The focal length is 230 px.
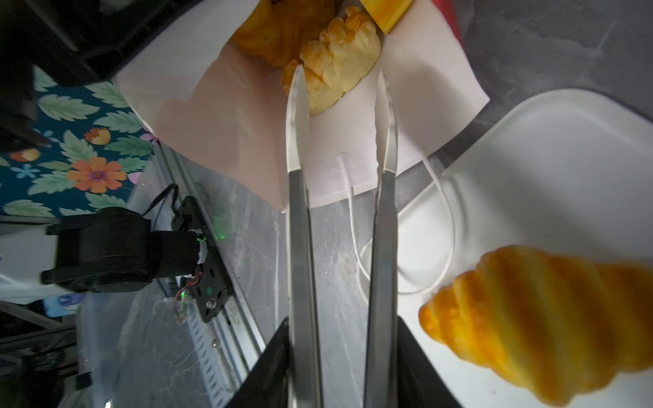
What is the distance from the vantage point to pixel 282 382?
7.1 cm

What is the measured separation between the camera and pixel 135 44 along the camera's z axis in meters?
0.099

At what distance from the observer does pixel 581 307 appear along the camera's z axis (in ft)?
0.387

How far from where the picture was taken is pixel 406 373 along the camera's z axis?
0.205 ft

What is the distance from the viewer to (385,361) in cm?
6.9

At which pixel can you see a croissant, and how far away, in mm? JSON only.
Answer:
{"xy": [548, 318], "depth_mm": 122}

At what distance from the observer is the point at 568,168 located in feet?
0.526

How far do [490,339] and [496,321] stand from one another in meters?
0.011

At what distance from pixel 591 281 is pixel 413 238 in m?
0.110

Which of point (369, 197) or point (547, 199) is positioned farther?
point (369, 197)

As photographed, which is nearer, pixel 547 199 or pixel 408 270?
pixel 547 199

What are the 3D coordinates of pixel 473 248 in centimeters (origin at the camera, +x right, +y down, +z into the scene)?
(10.5, 3.8, 18.3)

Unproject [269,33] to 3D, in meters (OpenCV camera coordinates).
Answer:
(-0.077, -0.164, 0.245)

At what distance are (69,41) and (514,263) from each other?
0.237 metres

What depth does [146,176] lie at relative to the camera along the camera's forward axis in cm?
53.8

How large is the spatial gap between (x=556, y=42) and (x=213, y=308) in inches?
18.10

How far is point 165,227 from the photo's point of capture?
1.464ft

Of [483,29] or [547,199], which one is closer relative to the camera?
[547,199]
